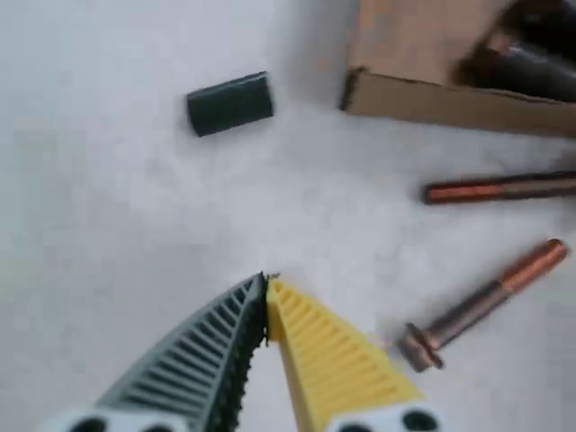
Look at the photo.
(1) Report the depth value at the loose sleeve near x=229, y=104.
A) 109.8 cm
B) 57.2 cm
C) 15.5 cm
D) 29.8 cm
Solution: C
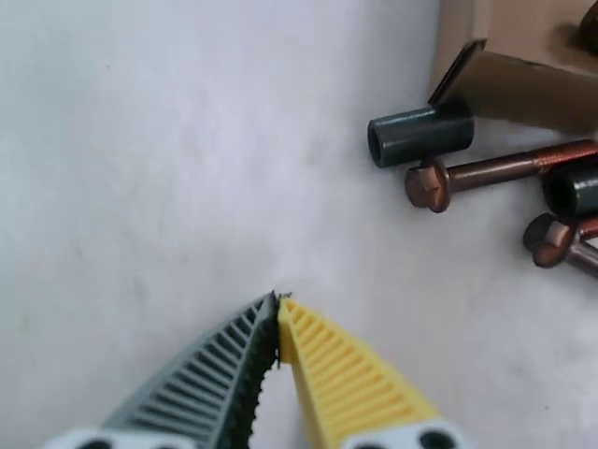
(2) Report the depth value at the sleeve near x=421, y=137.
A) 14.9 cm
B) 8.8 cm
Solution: A
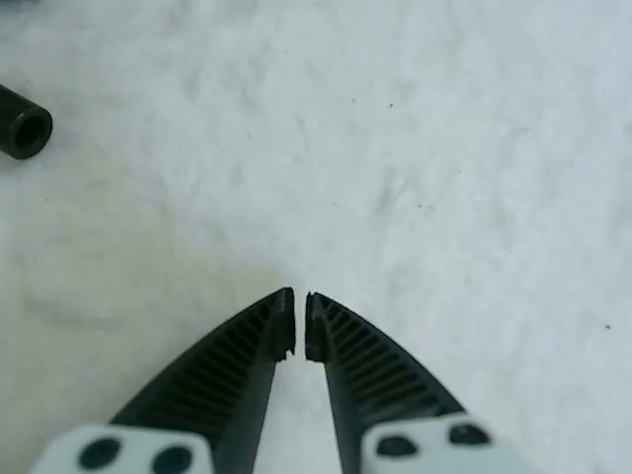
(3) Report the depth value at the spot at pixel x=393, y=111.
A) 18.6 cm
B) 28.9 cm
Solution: A
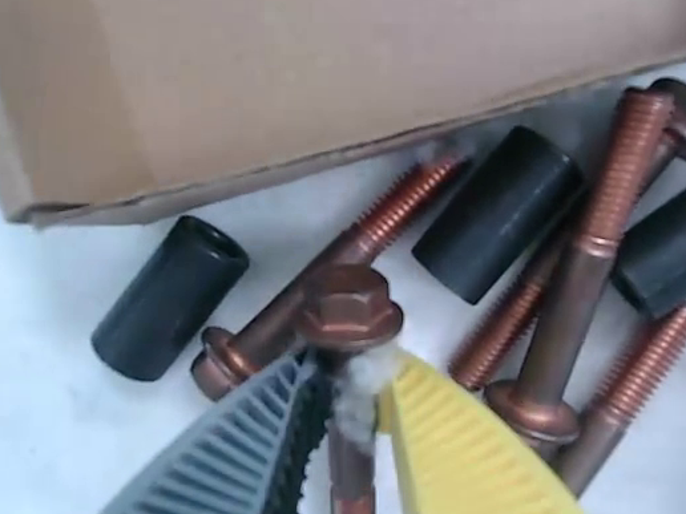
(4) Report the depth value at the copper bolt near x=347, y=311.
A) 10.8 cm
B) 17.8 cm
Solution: A
